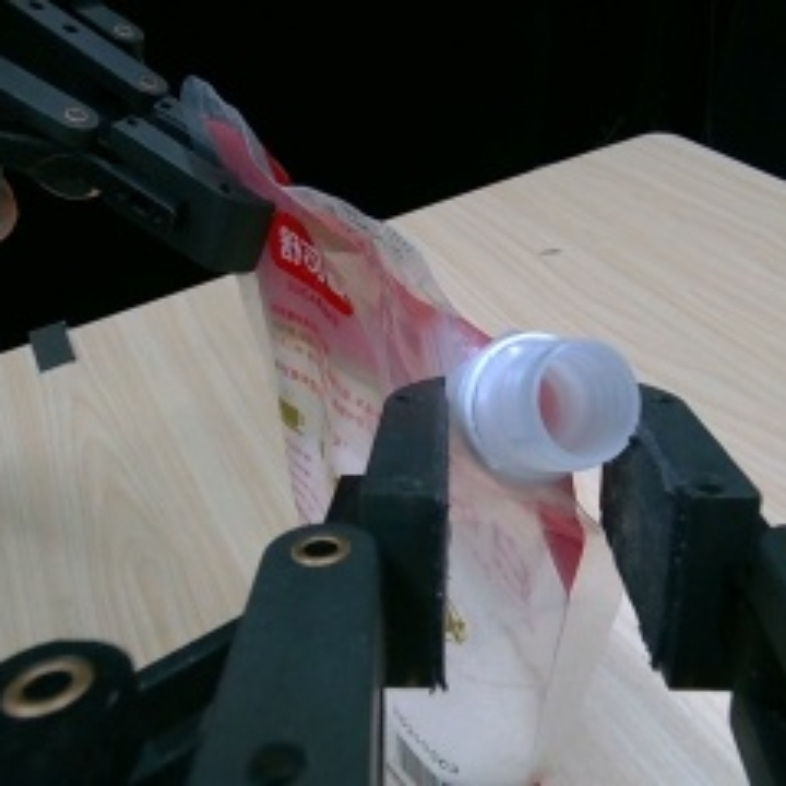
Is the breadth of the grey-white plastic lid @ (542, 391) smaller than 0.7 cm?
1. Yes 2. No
2
